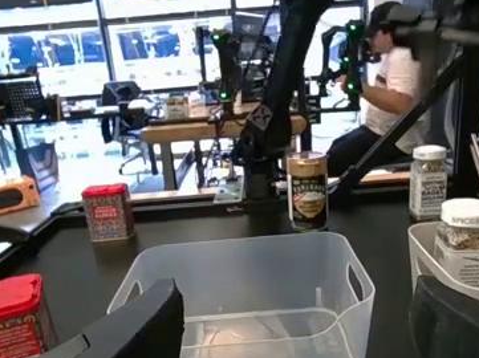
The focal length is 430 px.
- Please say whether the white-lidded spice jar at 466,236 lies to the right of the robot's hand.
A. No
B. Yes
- B.
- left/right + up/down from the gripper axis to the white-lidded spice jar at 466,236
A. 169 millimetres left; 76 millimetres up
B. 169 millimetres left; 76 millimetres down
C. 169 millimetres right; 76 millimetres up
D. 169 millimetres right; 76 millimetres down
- D.
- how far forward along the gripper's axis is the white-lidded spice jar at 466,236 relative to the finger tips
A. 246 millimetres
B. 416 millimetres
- A.
